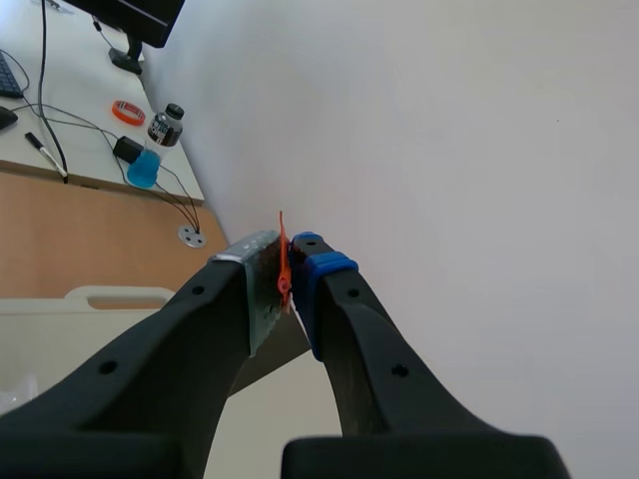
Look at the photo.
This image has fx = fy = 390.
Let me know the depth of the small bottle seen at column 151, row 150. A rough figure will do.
approx. 93 cm
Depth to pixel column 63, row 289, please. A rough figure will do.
approx. 66 cm
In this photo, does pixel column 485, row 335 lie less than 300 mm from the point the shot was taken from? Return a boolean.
false
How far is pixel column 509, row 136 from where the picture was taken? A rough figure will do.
approx. 58 cm
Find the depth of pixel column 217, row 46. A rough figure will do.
approx. 113 cm
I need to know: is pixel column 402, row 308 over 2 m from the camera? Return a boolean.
false
